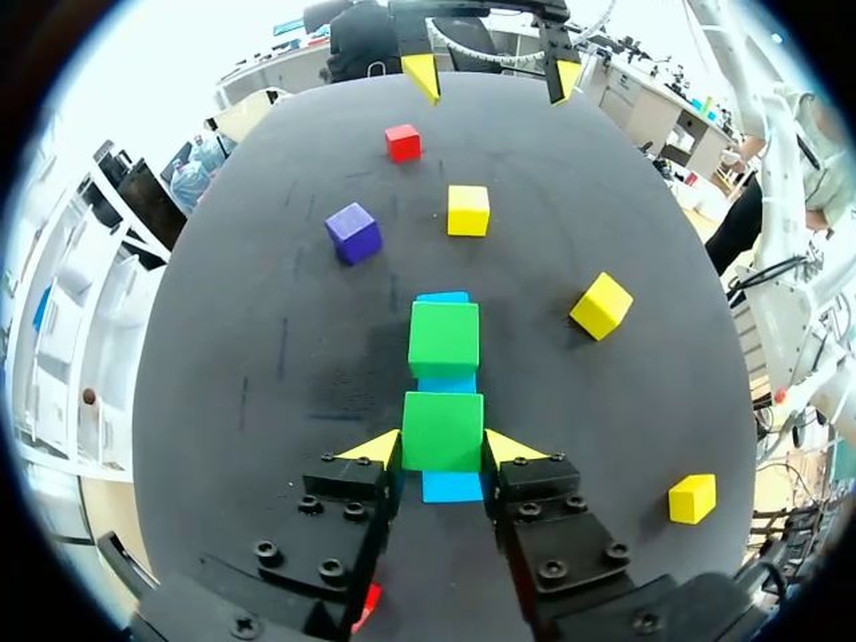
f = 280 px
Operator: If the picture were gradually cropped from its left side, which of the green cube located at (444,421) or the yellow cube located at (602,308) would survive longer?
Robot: The yellow cube.
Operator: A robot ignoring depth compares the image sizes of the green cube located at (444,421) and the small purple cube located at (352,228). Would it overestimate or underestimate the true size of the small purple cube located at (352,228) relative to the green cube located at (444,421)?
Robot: Underestimate.
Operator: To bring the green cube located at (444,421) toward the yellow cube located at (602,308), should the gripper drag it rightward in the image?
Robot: Yes.
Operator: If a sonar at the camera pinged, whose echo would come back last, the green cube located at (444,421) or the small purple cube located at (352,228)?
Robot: The small purple cube.
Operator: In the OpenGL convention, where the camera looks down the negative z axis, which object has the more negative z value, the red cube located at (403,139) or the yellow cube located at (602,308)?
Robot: The red cube.
